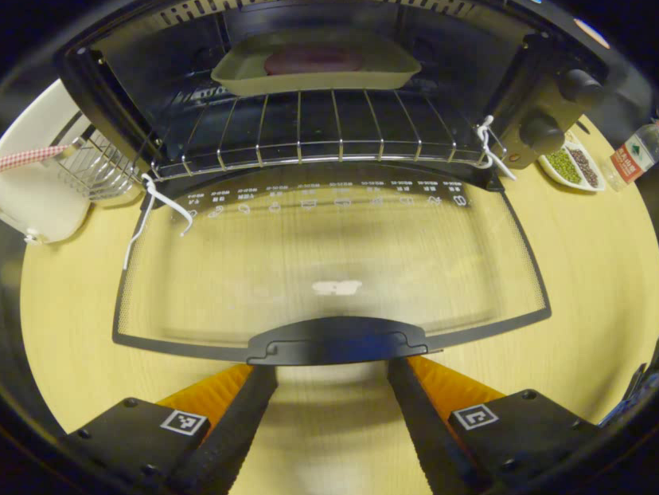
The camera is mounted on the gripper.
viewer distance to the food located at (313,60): 0.16 meters
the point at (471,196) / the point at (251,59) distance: 0.24 meters
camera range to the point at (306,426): 0.13 meters
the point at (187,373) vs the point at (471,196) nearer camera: The point at (187,373)
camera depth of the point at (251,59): 0.16 meters
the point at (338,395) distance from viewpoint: 0.14 meters
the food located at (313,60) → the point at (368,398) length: 0.29 meters
